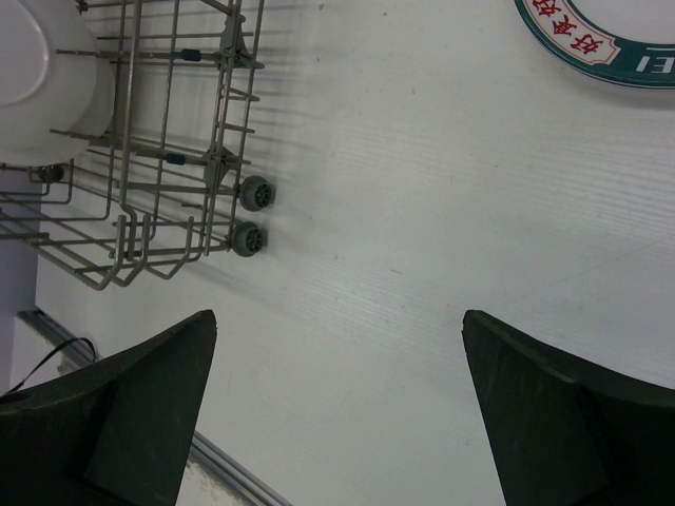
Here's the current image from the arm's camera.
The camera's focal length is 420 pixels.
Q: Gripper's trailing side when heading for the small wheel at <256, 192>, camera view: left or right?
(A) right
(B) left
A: (A)
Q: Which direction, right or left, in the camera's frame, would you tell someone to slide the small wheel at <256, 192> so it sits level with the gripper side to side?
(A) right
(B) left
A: (A)
